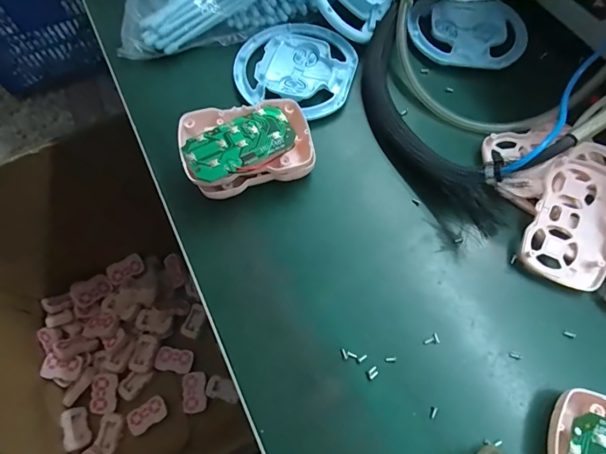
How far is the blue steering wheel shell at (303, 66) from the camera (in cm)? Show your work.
Edge pixels: (233, 68), (357, 68)
Actual size ≈ 10.7 cm
Size in the image = 357 - 233 = 124 px
Focal length ≈ 380 px
Depth = focal length · actual size / size in the image = 380 · 10.7 / 124 = 32.8 cm
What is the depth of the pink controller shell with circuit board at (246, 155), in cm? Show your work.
Edge pixels: (181, 161), (309, 130)
Actual size ≈ 9.7 cm
Size in the image = √((309 - 181)² + (161 - 130)²) = 132 px
Depth = focal length · actual size / size in the image = 380 · 9.7 / 132 = 27.9 cm
